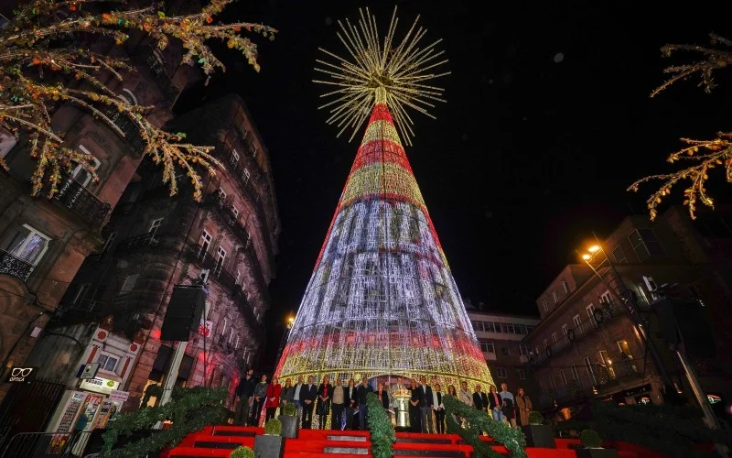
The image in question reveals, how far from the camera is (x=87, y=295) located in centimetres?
1959

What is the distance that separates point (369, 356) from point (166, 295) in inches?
550

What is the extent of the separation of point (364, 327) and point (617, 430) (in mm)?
7378

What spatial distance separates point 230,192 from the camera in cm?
2541

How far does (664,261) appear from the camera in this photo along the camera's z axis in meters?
22.0

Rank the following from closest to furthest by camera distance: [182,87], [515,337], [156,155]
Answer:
[156,155], [182,87], [515,337]

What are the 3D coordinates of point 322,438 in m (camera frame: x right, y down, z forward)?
(-1.06, 5.09, 8.17)

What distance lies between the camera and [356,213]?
12875 mm

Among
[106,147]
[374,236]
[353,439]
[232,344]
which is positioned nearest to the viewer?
[353,439]

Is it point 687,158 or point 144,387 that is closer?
point 687,158

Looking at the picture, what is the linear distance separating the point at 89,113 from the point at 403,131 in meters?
14.7

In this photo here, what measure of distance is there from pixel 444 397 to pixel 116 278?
19849mm

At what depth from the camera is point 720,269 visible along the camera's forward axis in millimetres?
20328

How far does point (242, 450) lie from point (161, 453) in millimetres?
3188

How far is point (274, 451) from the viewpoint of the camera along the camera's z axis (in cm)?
660

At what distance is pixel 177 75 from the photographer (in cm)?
2062

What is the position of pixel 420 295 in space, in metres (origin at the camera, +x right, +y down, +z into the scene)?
(1.74, 2.12, 10.70)

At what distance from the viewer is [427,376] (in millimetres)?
9945

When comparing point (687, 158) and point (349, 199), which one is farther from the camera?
point (349, 199)

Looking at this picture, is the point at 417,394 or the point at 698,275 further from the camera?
the point at 698,275

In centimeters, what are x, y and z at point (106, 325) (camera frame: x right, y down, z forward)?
(-1142, 425, 1477)

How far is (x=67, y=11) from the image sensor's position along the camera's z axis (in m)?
14.7

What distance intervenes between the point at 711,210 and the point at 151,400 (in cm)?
3642
